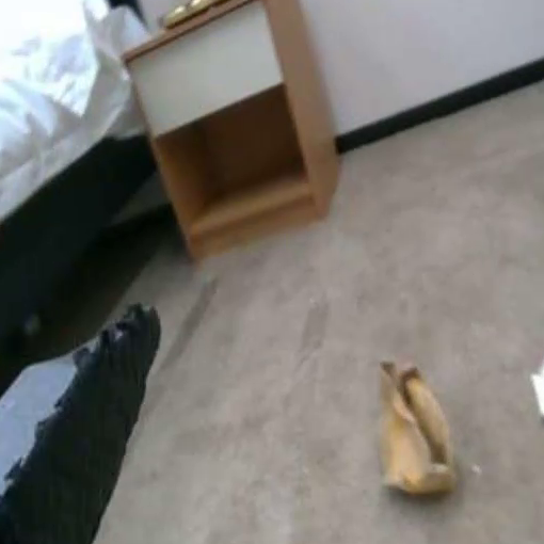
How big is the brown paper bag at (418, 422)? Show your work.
True span ≈ 14.6 cm
Edges: (418, 371), (418, 494)
Apparent span = 494 - 371 = 123 px
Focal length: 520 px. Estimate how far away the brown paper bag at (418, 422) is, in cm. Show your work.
Distance from the camera = focal length × true span / apparent span = 520 × 14.6 / 123 = 61.7 cm
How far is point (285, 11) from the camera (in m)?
1.311
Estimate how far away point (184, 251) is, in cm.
156.4
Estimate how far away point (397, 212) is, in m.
1.225
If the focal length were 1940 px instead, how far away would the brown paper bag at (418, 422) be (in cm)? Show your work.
Distance from the camera = focal length × true span / apparent span = 1940 × 14.6 / 123 = 230.3 cm
